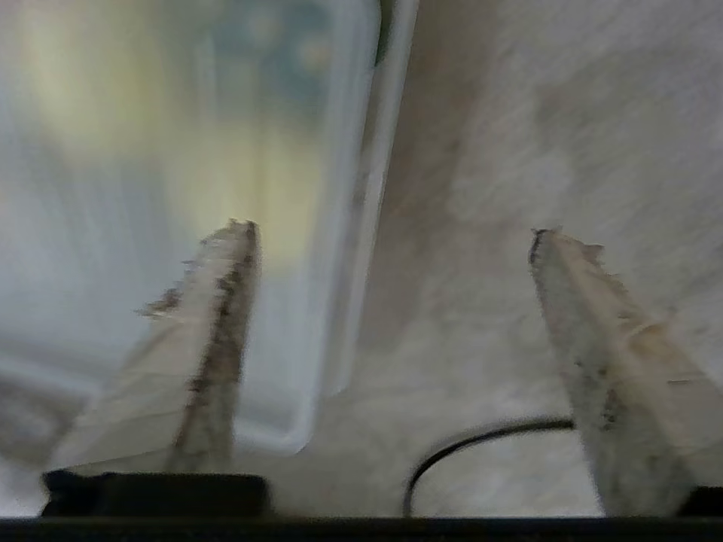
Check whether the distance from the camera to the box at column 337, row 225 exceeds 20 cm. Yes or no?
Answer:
yes
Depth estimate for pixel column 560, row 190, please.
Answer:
20.6 cm
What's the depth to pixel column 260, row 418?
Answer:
35.9 cm
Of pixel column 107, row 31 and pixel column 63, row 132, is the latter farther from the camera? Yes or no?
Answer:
yes
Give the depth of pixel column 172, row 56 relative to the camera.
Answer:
20.7 cm
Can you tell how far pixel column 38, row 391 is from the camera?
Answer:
40.3 cm
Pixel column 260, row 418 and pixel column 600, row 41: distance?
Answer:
31.2 cm
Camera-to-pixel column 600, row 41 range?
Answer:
17.0 cm
